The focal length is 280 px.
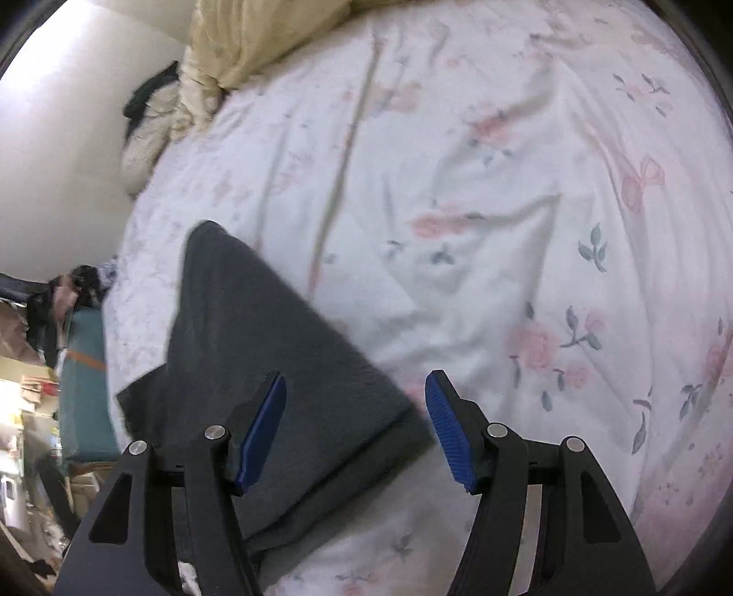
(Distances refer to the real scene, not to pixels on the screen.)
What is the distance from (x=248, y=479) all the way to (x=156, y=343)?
19.09 inches

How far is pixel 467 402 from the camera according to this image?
86 millimetres

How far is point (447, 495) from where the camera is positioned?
12.2 cm

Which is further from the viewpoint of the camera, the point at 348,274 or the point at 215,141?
the point at 215,141

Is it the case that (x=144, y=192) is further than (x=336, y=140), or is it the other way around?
(x=144, y=192)

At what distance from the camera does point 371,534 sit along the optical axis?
5.43 inches

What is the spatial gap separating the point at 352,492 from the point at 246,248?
0.20m

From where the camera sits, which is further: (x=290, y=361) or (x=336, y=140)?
(x=336, y=140)

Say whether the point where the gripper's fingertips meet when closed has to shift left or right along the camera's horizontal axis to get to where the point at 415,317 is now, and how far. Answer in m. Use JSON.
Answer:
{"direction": "right", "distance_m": 0.032}

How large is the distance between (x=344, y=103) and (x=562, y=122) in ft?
0.65

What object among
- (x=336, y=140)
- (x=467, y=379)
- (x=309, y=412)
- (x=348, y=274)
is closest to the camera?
(x=467, y=379)

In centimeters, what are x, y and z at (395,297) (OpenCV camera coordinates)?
(2.2, -0.4, 16.0)

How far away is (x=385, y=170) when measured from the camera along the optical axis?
0.581ft

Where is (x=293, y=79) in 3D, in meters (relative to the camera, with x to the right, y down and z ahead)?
(-0.093, -0.341, 0.318)

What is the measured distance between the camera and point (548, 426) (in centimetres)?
10.0

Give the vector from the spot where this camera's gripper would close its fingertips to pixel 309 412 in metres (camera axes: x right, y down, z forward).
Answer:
(-0.028, 0.026, 0.025)

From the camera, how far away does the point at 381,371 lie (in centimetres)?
15.9

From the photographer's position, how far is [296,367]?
16.9 cm

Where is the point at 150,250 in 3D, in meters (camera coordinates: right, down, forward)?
(-0.503, -0.134, 0.552)

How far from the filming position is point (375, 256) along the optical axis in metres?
0.17

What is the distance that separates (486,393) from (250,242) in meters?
0.24

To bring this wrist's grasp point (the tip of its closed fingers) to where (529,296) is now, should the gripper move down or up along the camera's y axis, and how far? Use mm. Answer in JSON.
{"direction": "up", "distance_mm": 40}

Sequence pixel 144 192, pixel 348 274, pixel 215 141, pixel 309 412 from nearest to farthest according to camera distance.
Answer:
pixel 309 412
pixel 348 274
pixel 215 141
pixel 144 192

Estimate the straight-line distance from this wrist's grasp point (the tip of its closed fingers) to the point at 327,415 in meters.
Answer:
0.04

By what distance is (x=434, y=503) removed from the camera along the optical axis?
12.4 centimetres

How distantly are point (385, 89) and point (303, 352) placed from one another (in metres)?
0.23

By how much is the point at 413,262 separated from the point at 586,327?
0.325 feet
